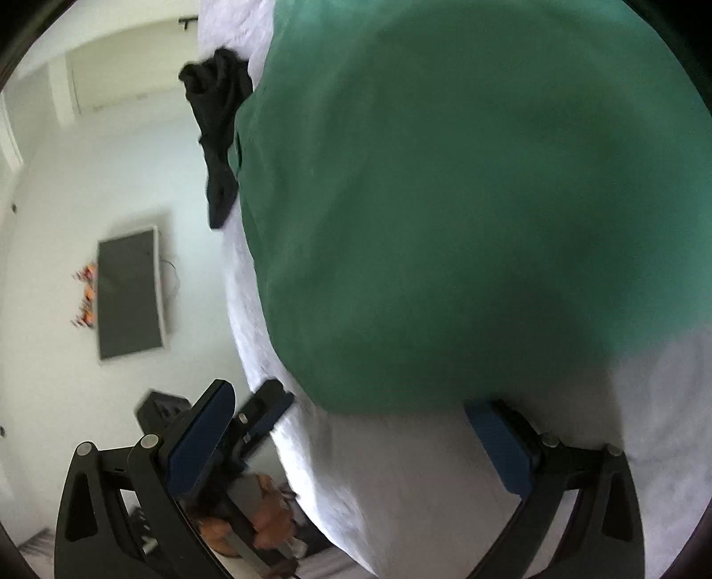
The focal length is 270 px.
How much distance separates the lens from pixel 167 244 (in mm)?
1232

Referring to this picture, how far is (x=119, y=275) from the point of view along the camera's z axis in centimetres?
103.1

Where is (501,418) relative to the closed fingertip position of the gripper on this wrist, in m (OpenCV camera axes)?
(0.054, 0.006, -0.047)

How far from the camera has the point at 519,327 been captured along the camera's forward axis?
85 mm

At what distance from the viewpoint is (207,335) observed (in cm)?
119.5

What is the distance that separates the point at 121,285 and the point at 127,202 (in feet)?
1.858

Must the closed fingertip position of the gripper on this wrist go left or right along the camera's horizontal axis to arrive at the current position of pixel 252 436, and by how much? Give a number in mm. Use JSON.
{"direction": "left", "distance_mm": 112}

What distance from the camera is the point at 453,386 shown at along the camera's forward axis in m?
0.114

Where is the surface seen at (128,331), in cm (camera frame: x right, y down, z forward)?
(-105.9, 14.7, 98.2)

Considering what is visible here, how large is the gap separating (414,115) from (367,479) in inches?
10.19

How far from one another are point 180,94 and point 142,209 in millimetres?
1370

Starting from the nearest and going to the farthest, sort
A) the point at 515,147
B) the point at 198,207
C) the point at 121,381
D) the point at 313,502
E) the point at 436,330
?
the point at 515,147, the point at 436,330, the point at 313,502, the point at 121,381, the point at 198,207

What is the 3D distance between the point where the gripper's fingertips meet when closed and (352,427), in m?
0.107

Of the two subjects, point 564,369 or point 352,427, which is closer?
point 564,369

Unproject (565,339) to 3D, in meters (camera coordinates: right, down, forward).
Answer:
(0.072, 0.013, 0.070)

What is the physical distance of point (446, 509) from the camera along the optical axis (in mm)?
123

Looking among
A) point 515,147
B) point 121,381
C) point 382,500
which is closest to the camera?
point 515,147

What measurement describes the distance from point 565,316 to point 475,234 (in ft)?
0.141

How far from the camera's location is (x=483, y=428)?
92mm

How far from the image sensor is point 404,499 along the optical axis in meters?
0.159

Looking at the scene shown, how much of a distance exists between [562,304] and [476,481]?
0.323 feet

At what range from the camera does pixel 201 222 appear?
1.362 meters

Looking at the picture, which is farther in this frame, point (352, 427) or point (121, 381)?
point (121, 381)

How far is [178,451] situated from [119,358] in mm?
1383

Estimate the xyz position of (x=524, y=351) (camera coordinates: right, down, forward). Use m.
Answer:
(0.063, 0.019, 0.085)

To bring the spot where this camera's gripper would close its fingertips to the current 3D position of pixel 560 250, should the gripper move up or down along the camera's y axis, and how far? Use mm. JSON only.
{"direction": "up", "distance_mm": 52}

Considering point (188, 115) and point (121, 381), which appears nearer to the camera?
point (121, 381)
